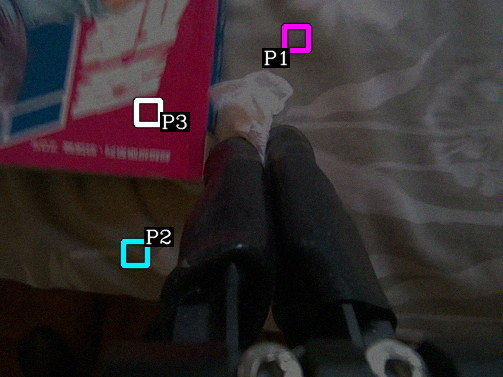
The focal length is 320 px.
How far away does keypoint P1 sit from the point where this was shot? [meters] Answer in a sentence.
I'd estimate 0.130 m.
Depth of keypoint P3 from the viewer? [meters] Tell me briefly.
Approximately 0.113 m.
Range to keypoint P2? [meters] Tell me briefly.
0.137 m, roughly.
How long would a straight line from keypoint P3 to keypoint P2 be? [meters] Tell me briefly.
Roughly 0.061 m.
